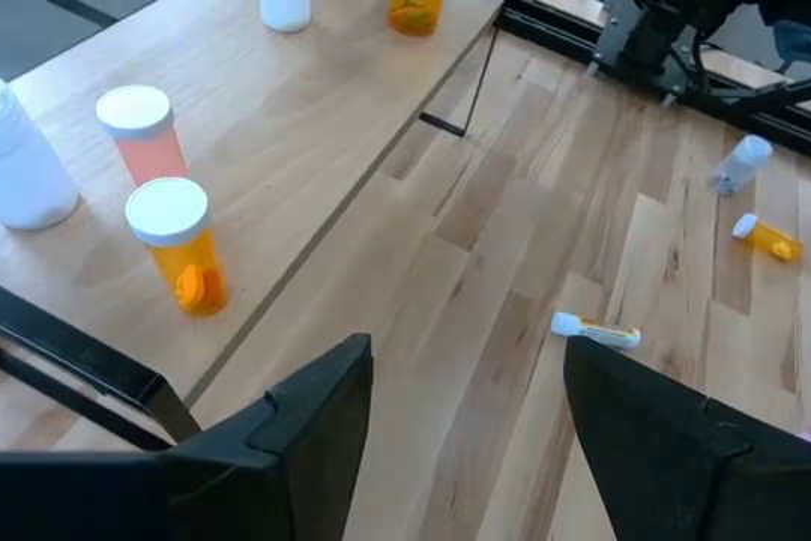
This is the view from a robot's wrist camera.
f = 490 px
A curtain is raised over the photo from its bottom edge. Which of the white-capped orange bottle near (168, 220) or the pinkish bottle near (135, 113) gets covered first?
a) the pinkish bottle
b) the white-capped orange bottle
b

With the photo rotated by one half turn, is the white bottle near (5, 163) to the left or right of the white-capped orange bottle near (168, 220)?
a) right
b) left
a

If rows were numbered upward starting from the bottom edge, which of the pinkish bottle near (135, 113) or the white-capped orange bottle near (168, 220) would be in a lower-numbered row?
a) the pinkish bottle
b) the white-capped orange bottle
b

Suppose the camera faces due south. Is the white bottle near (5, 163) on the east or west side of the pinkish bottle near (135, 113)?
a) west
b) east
b

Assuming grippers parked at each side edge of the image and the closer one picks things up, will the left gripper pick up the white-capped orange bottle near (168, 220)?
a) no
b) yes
b

